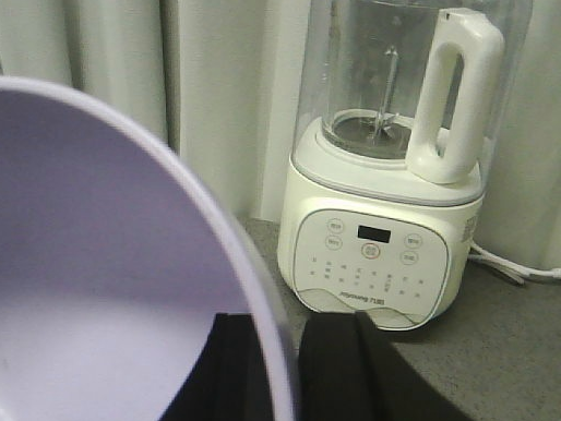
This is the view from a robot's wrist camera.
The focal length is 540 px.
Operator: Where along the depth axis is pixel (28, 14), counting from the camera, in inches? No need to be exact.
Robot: 27 inches
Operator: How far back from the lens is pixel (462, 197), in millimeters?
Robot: 501 millimeters
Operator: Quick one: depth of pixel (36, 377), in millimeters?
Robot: 152 millimeters
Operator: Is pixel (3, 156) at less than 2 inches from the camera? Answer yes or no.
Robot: No
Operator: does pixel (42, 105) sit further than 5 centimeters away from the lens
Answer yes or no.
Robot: Yes
